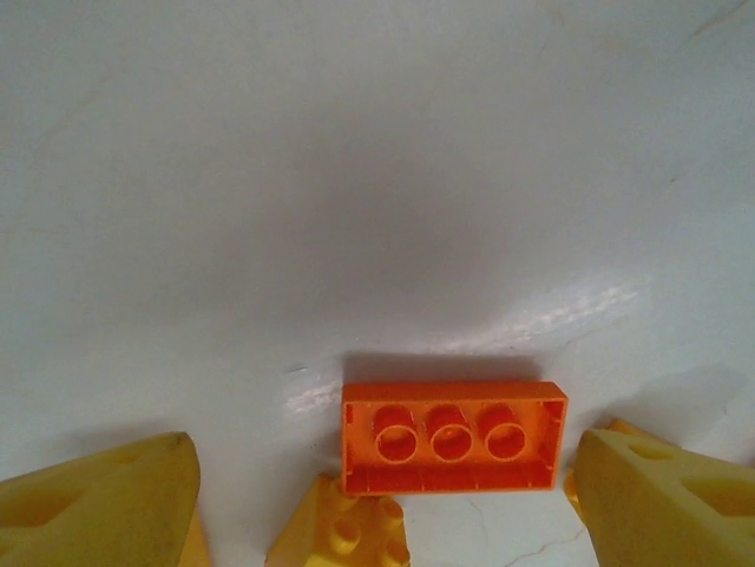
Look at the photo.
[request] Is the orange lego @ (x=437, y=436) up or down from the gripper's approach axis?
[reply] down
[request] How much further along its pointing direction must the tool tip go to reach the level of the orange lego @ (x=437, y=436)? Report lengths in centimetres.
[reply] 3.3 cm
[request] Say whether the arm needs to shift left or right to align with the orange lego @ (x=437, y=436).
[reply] right
